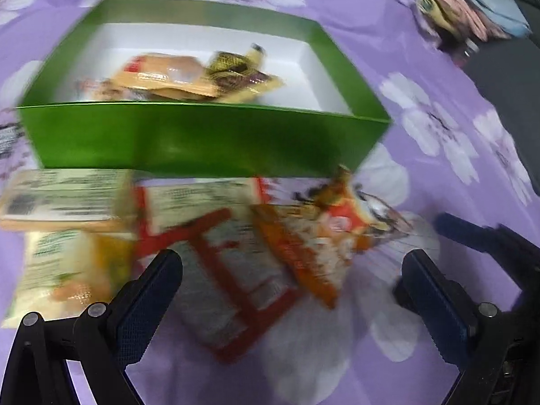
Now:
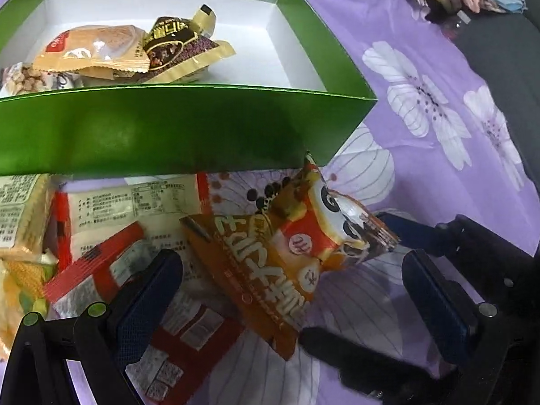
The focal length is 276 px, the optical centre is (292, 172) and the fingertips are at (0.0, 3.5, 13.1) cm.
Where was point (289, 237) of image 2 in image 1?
[331, 218]
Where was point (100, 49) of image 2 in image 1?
[172, 75]
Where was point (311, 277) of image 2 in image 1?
[349, 246]
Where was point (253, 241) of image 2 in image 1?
[305, 220]
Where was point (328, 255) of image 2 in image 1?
[361, 233]
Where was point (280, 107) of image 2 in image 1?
[317, 127]
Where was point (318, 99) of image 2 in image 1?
[347, 121]
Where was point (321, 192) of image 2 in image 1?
[354, 187]
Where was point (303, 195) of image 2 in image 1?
[340, 190]
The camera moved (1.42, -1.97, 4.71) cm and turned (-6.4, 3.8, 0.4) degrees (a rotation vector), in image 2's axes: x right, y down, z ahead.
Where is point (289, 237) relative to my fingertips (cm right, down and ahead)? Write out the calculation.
Match in image 1: (331, 218)
Lens distortion: small
Corrected for the turn = (331, 218) rotated by (6.4, -3.8, -0.4) degrees = (312, 186)
Parallax in y = 186 − 237 = -51 px
Pixels from centre = 186 − 172 = 14 px
Depth = (focal length × move down − pixels from centre × move ahead) ÷ parallax = (276 × (-1.97) − 14 × 4.71) ÷ (-51) = (-543.72 − 65.94) ÷ (-51) = -609.66 ÷ (-51) = 12.0 cm
Right of the camera = (x − centre x) × depth ÷ focal length = (289 − 292) × 12.0 ÷ 276 = -0.1 cm
Down from the camera = (y − centre y) × depth ÷ focal length = (237 − 172) × 12.0 ÷ 276 = 2.8 cm
Offset = (right, down, depth) − fingertips = (-0.1, 2.8, 12.0) − (0.0, 3.5, 13.1) = (-0.1, -0.7, -1.1) cm
Between the fingers? yes
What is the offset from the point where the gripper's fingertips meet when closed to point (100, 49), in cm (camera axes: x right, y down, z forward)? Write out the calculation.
Match in image 1: (172, 75)
Lens distortion: too large to triangulate
Estimated depth ≈ 12.9 cm
Right of the camera ≈ -12.1 cm
Down from the camera ≈ -7.7 cm
Offset = (right, down, depth) − fingertips = (-12.1, -7.7, 12.9) − (0.0, 3.5, 13.1) = (-12.1, -11.2, -0.2) cm
Between the fingers? no
